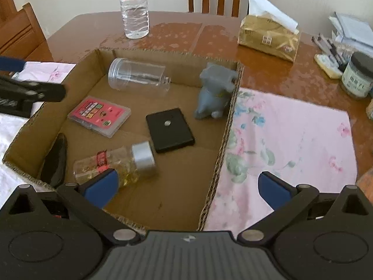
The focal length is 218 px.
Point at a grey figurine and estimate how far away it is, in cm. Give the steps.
Position in the image: (214, 91)
Endpoints: (208, 116), (221, 65)
Size in the image = √((221 - 208)² + (116 - 65)²) = 53 px
Physical size ≈ 7.0 cm
Distance from the camera = focal length × physical size / size in the image = 218 × 7.0 / 53 = 28.8 cm
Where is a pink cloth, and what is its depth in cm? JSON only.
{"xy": [292, 126], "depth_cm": 31.0}
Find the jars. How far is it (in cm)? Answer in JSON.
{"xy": [359, 75], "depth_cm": 31.3}
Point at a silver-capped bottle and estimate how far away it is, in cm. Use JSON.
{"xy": [115, 162], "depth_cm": 21.5}
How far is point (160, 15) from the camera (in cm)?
57.2
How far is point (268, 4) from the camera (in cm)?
35.6
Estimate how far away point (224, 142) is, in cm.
21.1
